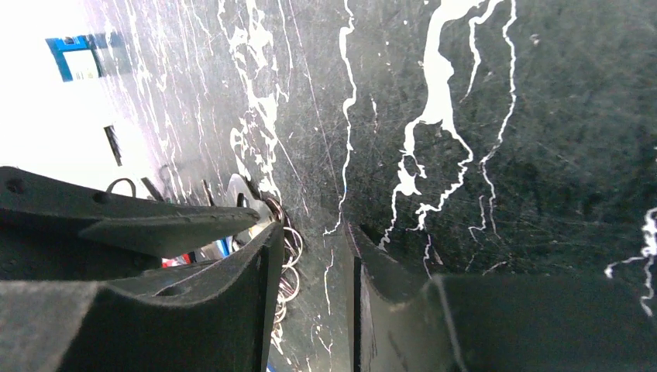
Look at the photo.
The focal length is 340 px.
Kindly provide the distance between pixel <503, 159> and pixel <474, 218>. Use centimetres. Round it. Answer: The distance is about 2 centimetres.
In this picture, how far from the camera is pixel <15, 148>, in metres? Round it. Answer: About 0.61 metres.
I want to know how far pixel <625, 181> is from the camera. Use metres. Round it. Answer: It's about 0.07 metres away.
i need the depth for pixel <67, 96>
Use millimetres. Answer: 621 millimetres from the camera.
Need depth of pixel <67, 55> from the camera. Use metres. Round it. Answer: Close to 0.50 metres.
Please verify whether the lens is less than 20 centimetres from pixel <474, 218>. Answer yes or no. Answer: Yes.
